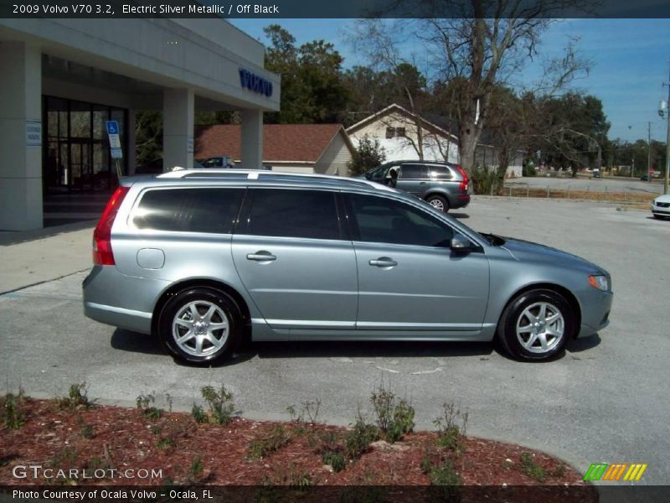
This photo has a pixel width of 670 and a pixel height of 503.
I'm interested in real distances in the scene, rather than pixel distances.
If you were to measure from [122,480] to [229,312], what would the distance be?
235 centimetres

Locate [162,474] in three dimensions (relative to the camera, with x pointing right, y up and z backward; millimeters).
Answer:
(-998, -1294, -3932)

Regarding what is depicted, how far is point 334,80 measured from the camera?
221ft

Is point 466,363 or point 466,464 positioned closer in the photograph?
point 466,464

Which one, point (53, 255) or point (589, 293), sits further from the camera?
point (53, 255)

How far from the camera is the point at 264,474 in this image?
395cm

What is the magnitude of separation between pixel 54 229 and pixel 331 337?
10424mm

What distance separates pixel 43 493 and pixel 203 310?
2523 mm

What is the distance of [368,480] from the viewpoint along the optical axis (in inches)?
152

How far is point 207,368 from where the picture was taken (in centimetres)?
611

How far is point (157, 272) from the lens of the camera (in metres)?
6.02

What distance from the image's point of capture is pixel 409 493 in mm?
3791

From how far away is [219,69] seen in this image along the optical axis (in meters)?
22.5

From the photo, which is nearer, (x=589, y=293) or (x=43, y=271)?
(x=589, y=293)

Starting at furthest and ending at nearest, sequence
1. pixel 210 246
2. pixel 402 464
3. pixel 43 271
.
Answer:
pixel 43 271 > pixel 210 246 > pixel 402 464

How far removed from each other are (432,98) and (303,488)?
146 feet

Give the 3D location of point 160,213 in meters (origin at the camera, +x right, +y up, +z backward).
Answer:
(-1.60, 0.35, -6.21)

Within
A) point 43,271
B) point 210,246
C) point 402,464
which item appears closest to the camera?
point 402,464

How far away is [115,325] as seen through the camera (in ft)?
20.3

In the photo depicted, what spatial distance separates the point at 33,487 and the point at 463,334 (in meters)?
3.94

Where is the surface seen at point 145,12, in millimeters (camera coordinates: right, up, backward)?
(-4792, 6040, -17125)

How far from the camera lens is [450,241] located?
6.31m

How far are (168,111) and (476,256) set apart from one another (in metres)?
17.4
